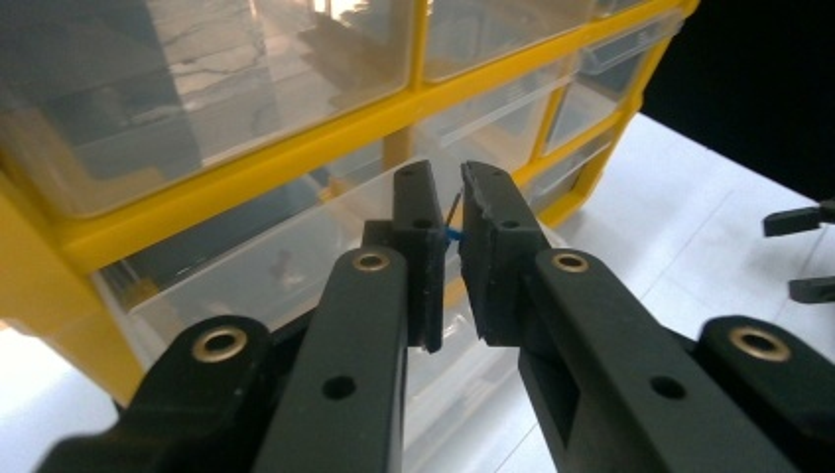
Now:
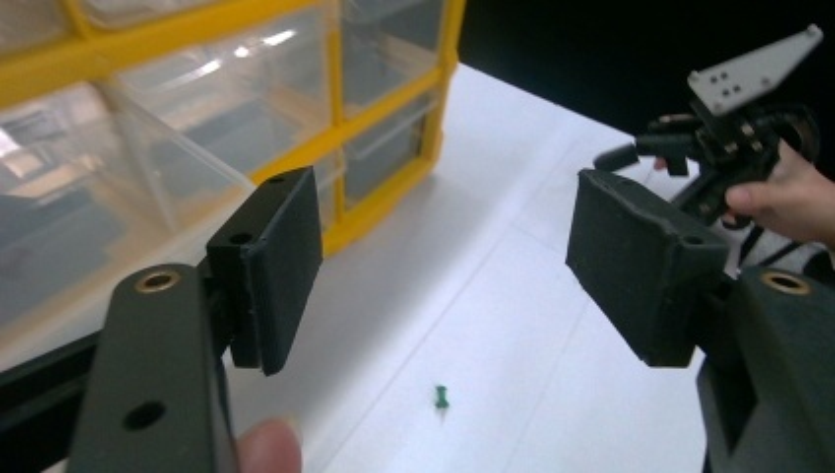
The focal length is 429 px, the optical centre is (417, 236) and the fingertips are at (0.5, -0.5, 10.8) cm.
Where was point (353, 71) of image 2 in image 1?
[560, 114]
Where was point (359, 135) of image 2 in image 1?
[545, 171]
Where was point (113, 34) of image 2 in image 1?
[433, 87]
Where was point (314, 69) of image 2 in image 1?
[534, 113]
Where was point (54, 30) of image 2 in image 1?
[399, 84]
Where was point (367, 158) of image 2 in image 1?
[546, 193]
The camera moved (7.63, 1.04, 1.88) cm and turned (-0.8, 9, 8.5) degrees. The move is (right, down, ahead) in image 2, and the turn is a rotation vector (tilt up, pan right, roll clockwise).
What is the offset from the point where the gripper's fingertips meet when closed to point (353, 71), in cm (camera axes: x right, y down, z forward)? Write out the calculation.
Same point in image 1: (560, 114)
Lens distortion: small
Corrected for the turn = (560, 114) rotated by (0.8, -9, -8.5) degrees = (470, 98)
Shift in x = 470 - 353 = 117 px
Pixels from centre = 470 - 417 = 53 px
Depth = (focal length * move right - pixels from centre * move ahead) / shift = (429 * 7.63 - 53 * 1.88) / 117 = (3273.27 - 99.64) / 117 = 3173.63 / 117 = 27.1 cm
Right of the camera = (x - centre x) * depth / focal length = (353 - 417) * 27.1 / 429 = -4.0 cm
Down from the camera = (y - centre y) * depth / focal length = (71 - 236) * 27.1 / 429 = -10.4 cm
From the fingertips = (right, down, depth) - fingertips = (-4.0, -10.4, 27.1) - (0.5, -0.5, 10.8) = (-4.5, -9.9, 16.3) cm
If I closed now, would that point be between the fingertips? no
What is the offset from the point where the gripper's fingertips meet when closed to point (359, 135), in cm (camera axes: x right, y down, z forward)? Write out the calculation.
Same point in image 1: (545, 171)
Lens distortion: small
Corrected for the turn = (545, 171) rotated by (0.8, -9, -8.5) degrees = (464, 154)
Shift in x = 464 - 359 = 105 px
Pixels from centre = 464 - 417 = 47 px
Depth = (focal length * move right - pixels from centre * move ahead) / shift = (429 * 7.63 - 47 * 1.88) / 105 = (3273.27 - 88.36) / 105 = 3184.91 / 105 = 30.3 cm
Right of the camera = (x - centre x) * depth / focal length = (359 - 417) * 30.3 / 429 = -4.1 cm
Down from the camera = (y - centre y) * depth / focal length = (135 - 236) * 30.3 / 429 = -7.1 cm
From the fingertips = (right, down, depth) - fingertips = (-4.1, -7.1, 30.3) - (0.5, -0.5, 10.8) = (-4.6, -6.6, 19.5) cm
If I closed now, would that point be between the fingertips? no
